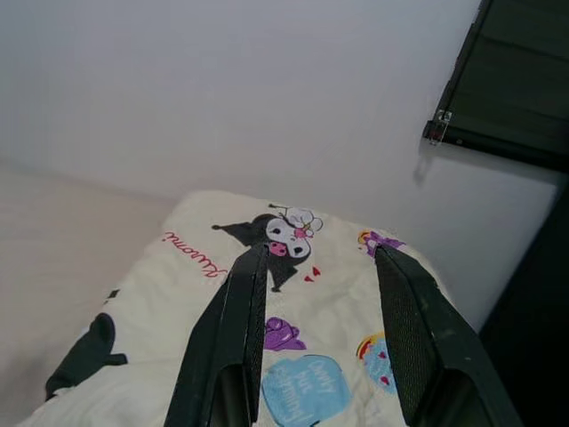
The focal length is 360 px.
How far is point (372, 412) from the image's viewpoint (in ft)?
1.287

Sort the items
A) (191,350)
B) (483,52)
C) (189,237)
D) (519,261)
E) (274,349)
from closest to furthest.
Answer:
(191,350) < (274,349) < (189,237) < (483,52) < (519,261)

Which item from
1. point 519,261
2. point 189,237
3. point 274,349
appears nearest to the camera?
point 274,349

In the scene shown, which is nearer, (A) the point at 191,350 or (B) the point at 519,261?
(A) the point at 191,350

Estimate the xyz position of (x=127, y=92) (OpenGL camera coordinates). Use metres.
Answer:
(-0.379, 0.280, -0.859)

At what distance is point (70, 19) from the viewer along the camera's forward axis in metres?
0.814

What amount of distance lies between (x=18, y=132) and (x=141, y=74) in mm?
358

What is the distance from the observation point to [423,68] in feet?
2.785

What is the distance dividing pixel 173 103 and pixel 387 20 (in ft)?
1.749

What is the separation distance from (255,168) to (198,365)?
859 mm

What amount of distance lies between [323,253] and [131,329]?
42.3 cm

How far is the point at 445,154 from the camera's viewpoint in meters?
0.909

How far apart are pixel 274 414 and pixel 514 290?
936 millimetres

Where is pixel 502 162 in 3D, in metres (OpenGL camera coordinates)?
(0.552, 0.119, -0.915)

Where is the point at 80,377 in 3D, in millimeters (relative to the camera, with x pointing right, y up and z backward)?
(-239, -196, -415)

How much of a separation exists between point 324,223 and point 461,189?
385mm

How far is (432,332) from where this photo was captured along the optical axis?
7.3cm

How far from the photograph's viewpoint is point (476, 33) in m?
0.832

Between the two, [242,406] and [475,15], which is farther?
[475,15]

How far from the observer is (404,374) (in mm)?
85

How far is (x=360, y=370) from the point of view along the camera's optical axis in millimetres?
421

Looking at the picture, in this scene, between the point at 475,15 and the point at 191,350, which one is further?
the point at 475,15

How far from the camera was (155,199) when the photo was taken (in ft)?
3.106
